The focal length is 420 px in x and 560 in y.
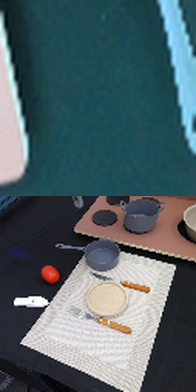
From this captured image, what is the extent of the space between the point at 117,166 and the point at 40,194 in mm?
56

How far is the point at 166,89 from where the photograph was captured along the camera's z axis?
0.918 feet

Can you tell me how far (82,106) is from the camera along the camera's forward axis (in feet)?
0.923

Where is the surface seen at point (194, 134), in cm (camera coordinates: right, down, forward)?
(5.5, 1.6, 24.5)

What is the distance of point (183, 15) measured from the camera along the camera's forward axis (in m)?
0.267

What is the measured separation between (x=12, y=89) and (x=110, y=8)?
70mm

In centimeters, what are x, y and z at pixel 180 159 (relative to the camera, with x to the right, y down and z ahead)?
(5.7, 3.2, 29.4)

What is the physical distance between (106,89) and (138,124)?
0.029 meters

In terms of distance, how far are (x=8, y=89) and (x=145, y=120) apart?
93mm

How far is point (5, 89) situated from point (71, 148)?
0.062 metres

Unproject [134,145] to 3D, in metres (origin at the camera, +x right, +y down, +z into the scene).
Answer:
(0.025, 0.024, 0.290)

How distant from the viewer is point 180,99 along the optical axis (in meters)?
0.239

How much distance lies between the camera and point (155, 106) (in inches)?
11.14

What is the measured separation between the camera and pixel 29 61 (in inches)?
10.71

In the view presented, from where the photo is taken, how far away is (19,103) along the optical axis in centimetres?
25.6

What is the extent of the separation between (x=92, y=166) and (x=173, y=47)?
0.094 metres

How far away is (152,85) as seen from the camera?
10.98 inches

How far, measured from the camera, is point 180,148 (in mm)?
292
